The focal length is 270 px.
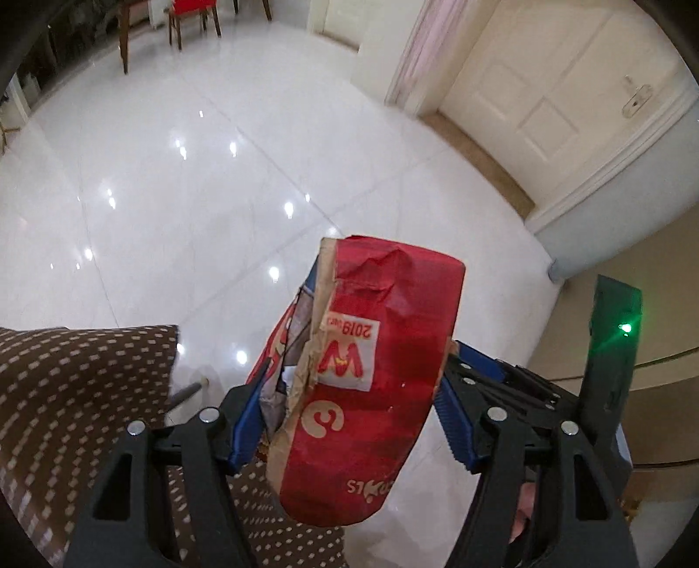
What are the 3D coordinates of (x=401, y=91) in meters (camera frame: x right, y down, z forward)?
(0.257, -1.062, 1.117)

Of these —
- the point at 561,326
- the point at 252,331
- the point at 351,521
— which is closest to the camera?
the point at 351,521

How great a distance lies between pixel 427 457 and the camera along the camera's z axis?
2.244 feet

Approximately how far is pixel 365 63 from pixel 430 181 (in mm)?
805

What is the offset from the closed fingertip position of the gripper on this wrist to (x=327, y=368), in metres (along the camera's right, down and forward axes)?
(-0.008, -0.009, -0.041)

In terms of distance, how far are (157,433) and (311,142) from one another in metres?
1.107

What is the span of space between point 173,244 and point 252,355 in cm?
43.9

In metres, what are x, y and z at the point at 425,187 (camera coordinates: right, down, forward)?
(0.295, -0.426, 1.006)

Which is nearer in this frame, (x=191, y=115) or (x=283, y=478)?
(x=283, y=478)

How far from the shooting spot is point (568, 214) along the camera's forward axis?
0.917 meters

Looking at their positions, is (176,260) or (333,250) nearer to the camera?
(333,250)

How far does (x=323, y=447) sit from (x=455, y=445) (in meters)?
0.047

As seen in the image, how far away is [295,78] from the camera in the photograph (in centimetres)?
111.6

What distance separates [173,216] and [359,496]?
0.955 meters

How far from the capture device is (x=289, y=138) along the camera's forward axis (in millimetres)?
942

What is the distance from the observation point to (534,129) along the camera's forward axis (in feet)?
3.109

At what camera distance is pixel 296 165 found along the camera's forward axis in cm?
90.1

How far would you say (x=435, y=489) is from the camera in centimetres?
65.1

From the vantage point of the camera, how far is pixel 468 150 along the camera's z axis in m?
1.194

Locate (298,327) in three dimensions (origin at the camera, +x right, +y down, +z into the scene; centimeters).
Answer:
(-2.0, 1.3, 10.0)

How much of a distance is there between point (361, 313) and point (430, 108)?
1.601 metres

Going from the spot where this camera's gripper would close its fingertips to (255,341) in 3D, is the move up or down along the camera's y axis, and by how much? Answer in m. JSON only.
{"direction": "down", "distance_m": 0.098}

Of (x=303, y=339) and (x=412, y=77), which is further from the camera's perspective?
(x=412, y=77)

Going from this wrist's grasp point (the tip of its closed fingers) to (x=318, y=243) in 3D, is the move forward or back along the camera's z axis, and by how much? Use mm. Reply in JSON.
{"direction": "forward", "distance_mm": 689}

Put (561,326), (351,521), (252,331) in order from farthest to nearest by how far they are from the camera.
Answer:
(561,326)
(252,331)
(351,521)

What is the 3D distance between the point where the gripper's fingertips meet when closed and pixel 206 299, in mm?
700

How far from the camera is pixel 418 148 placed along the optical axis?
3.564ft
